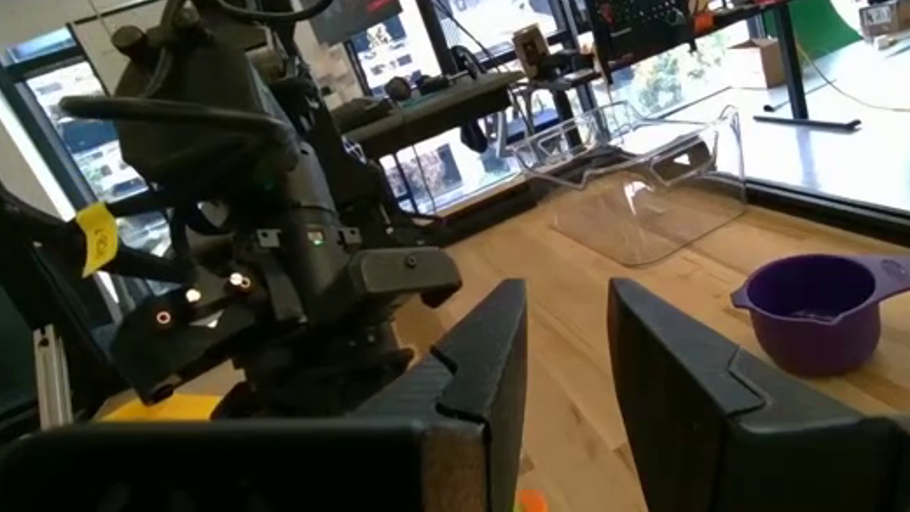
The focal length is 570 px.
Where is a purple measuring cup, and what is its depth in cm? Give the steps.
Location: (813, 296)
Opposite edges: (869, 257), (869, 359)
Apparent size = 359 - 257 = 102 px
Physical size ≈ 6.1 cm
Depth = focal length * physical size / apparent size = 570 * 6.1 / 102 = 34.1 cm
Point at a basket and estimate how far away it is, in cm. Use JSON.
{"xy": [638, 177], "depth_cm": 75.5}
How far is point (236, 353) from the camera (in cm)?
26.7
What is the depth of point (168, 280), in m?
0.261
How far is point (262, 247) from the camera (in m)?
0.275
